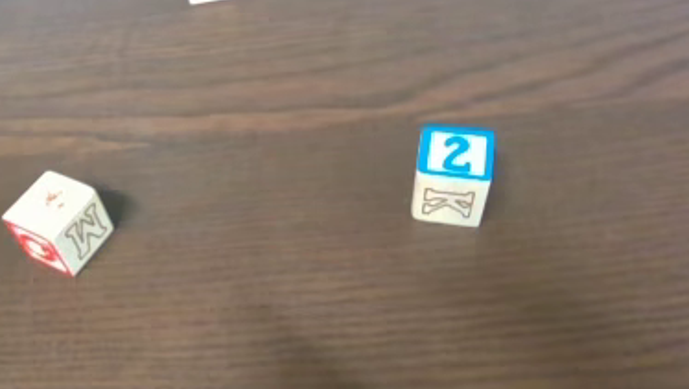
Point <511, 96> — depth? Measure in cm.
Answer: That's 32.5 cm.
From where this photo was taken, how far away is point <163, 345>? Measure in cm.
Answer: 23.1 cm from the camera.
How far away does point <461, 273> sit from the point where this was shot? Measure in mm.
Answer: Depth: 253 mm.
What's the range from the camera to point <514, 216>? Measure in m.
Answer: Point <514, 216> sits about 0.273 m away.
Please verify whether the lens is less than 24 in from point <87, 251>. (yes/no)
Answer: Yes.
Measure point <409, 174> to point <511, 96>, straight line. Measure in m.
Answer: Approximately 0.076 m.
